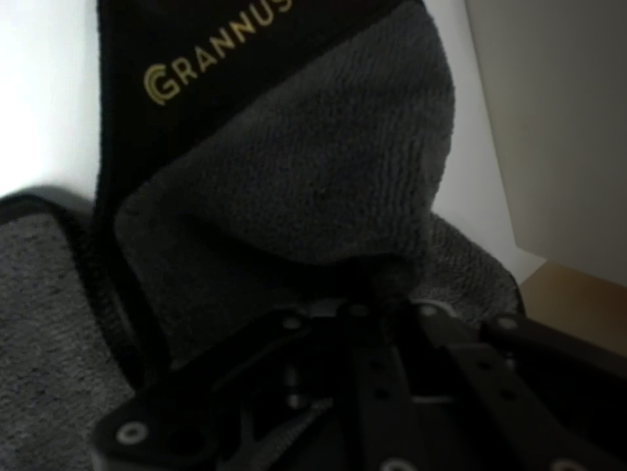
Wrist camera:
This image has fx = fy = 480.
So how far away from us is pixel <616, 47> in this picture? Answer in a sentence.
The camera sees pixel <616, 47> at a depth of 141 millimeters.
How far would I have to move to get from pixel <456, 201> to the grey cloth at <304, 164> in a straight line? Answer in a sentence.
The grey cloth at <304, 164> lies at a distance from pixel <456, 201> of about 89 millimeters.
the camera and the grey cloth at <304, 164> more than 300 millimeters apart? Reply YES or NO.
NO.
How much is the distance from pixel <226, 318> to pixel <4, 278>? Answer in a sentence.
A straight line from pixel <226, 318> to pixel <4, 278> would be 66 millimeters long.
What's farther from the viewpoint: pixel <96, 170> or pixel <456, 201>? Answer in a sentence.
Given pixel <96, 170> and pixel <456, 201>, the farther one from the lens is pixel <456, 201>.
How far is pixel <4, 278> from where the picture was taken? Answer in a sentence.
In camera coordinates, pixel <4, 278> has a depth of 133 millimeters.
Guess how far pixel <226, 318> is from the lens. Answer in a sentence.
The estimated depth of pixel <226, 318> from the camera is 139 millimeters.
